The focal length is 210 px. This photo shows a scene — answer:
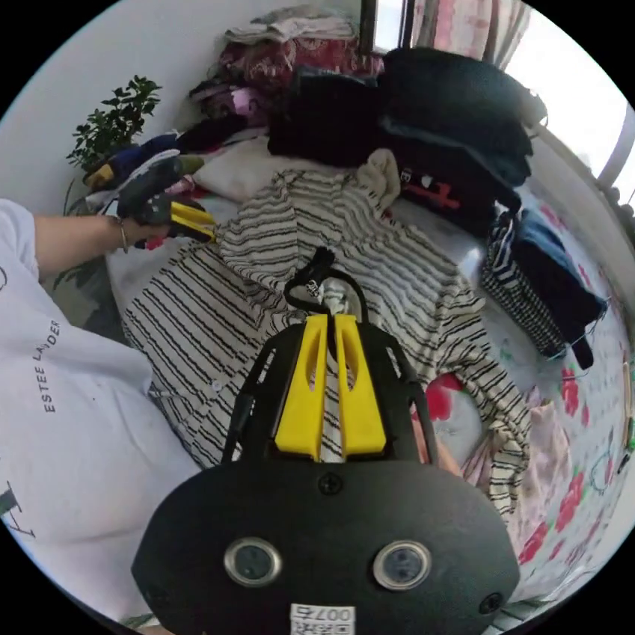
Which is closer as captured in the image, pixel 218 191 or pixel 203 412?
pixel 203 412

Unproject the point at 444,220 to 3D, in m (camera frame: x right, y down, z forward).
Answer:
(0.370, -0.285, 0.508)

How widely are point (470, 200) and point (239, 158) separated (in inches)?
28.28

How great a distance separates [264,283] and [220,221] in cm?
27.0

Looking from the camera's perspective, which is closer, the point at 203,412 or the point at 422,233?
the point at 203,412

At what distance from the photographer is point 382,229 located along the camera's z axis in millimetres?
491

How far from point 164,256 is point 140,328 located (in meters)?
0.199

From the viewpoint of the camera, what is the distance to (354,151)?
1.542 ft

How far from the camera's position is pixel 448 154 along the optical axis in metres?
0.343

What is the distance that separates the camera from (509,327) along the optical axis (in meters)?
0.397

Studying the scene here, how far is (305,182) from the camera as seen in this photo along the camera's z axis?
501 millimetres

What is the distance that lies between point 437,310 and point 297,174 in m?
0.508

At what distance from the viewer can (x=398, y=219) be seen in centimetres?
51.8

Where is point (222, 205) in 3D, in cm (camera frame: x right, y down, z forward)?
(-27.5, -32.3, 52.1)

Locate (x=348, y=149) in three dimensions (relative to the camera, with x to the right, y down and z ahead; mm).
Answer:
(84, -470, 473)

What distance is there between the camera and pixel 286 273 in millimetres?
403

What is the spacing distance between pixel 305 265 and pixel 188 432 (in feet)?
1.220

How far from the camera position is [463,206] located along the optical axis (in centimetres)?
43.9

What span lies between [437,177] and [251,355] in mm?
600

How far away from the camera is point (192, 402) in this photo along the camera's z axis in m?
0.302
